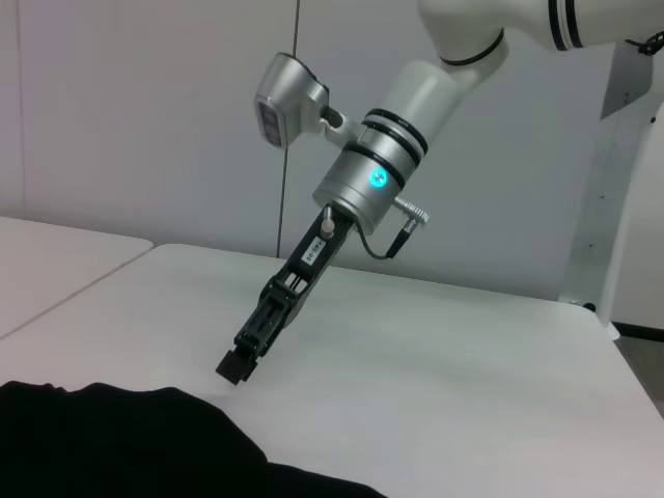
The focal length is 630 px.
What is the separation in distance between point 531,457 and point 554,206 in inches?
16.82

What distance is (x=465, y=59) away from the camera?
501 millimetres

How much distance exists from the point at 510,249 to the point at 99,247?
54.0 centimetres

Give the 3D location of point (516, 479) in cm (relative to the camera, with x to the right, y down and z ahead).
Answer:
(13.3, 15.8, 44.4)

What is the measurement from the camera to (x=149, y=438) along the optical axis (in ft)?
1.405

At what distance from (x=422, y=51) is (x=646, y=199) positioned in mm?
1334

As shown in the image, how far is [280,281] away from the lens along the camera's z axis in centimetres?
47.3

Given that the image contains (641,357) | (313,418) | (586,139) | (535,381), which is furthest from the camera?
(641,357)

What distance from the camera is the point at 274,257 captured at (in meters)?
0.873

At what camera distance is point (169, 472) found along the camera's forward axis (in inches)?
15.64

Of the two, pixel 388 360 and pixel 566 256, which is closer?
pixel 388 360

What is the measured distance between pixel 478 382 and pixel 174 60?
1.833ft

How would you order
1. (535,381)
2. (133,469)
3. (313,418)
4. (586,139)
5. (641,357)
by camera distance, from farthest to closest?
(641,357) > (586,139) > (535,381) > (313,418) > (133,469)

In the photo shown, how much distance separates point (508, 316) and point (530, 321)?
0.97 inches

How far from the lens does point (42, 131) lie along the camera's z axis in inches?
34.54

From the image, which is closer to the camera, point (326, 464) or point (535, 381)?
point (326, 464)

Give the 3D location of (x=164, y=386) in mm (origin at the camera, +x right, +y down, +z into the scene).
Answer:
(-130, 109, 517)

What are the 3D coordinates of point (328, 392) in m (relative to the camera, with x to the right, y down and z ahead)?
(0.003, 0.118, 0.533)

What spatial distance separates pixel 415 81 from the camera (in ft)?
1.628

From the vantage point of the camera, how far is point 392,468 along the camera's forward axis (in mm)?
443

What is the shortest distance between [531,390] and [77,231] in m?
0.630

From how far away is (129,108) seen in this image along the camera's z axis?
855 mm

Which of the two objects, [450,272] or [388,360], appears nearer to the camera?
[388,360]
